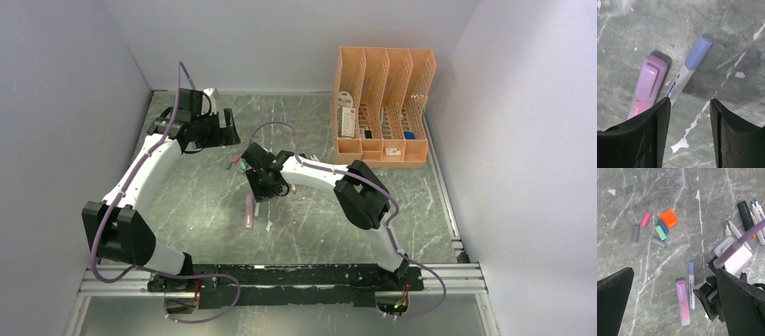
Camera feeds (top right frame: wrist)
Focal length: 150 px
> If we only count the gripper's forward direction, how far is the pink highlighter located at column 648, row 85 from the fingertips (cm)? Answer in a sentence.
The pink highlighter located at column 648, row 85 lies ahead of the gripper tips, along the gripper axis, by 1.1 cm.
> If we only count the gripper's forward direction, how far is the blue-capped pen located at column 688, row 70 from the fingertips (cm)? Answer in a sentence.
The blue-capped pen located at column 688, row 70 lies ahead of the gripper tips, along the gripper axis, by 1.7 cm.
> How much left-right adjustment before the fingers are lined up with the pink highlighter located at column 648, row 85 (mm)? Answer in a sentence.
With respect to the gripper tips, the lateral displacement of the pink highlighter located at column 648, row 85 is 41 mm left.
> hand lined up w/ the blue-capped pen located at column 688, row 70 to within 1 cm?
no
